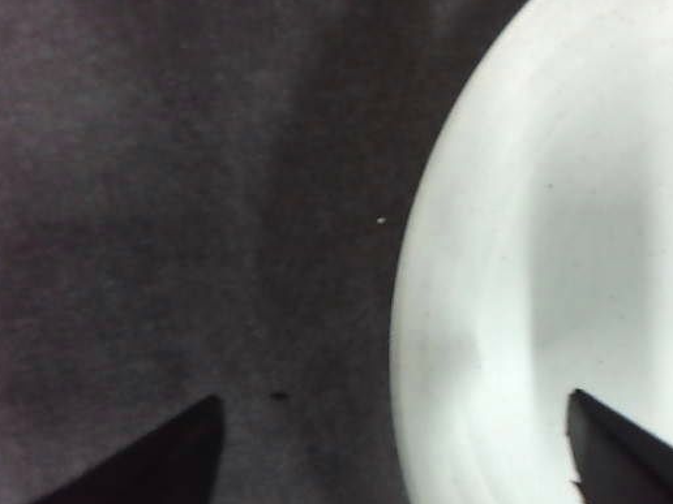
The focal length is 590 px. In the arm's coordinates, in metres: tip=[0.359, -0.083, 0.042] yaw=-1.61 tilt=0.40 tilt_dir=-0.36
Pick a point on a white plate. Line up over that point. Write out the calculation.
White plate: pixel (648, 216)
Spot straight below the gripper: (401, 409)
Offset right in the image: about 0.064 m
Offset up in the image: about 0.043 m
Image right, in the arm's axes = (cos(yaw), sin(yaw)) = (cos(-1.61), sin(-1.61)) = (-0.039, -0.999)
Image up, in the arm's axes = (-sin(yaw), cos(yaw)) = (0.999, -0.039)
Move = offset right * image right + offset up * image up = 0.064 * (-0.039, -0.999) + 0.043 * (0.999, -0.039) = (0.040, -0.066) m
Target = tip + move = (0.359, -0.083) + (0.040, -0.066) = (0.399, -0.149) m
Distance to move = sqrt(0.040^2 + (-0.066)^2) = 0.077 m
Lined up before moving (within 0.02 m)? 0.077 >= 0.02, so no
